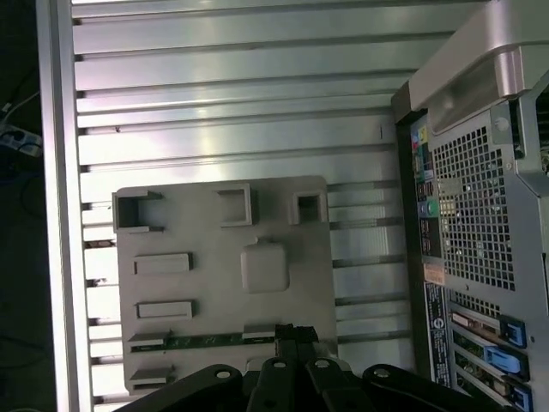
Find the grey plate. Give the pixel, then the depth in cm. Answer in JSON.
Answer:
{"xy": [215, 287], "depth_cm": 34.4}

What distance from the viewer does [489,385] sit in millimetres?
270

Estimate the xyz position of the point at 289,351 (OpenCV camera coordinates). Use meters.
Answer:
(0.007, 0.057, 0.137)

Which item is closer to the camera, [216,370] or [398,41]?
[216,370]

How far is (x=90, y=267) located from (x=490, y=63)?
38.4 centimetres

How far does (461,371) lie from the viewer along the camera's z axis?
1.035 feet

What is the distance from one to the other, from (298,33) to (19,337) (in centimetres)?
133.1

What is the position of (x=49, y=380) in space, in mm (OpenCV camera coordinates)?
(-758, 574, 1138)

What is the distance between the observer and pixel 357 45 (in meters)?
0.364

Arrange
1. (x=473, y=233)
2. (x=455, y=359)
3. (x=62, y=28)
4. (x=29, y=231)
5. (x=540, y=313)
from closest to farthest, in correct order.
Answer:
(x=540, y=313), (x=473, y=233), (x=455, y=359), (x=62, y=28), (x=29, y=231)

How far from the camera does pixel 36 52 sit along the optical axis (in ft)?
3.911

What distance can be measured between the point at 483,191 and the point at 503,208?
0.022 m

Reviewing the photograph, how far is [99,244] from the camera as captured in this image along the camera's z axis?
354 mm

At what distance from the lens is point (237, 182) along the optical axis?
35.1 cm

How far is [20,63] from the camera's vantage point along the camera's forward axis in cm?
118.8

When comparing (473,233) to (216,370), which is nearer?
(216,370)

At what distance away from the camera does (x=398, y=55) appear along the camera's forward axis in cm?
36.3

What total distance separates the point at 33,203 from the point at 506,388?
4.447 ft
